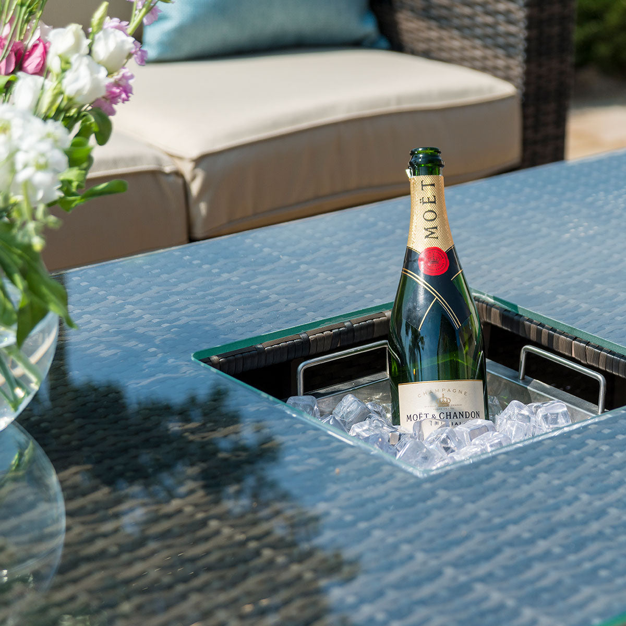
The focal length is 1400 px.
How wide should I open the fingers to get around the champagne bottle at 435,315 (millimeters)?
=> Something like 80 millimeters.
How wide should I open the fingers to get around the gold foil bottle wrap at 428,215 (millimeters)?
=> Something like 33 millimeters.
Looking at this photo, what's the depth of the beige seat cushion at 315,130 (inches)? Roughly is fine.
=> Depth: 90 inches.
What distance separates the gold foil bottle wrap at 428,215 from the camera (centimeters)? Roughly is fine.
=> 128 centimeters, roughly.
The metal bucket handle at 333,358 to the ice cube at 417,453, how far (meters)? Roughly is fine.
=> My estimate is 0.19 meters.
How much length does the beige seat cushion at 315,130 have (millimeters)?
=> Approximately 674 millimeters.
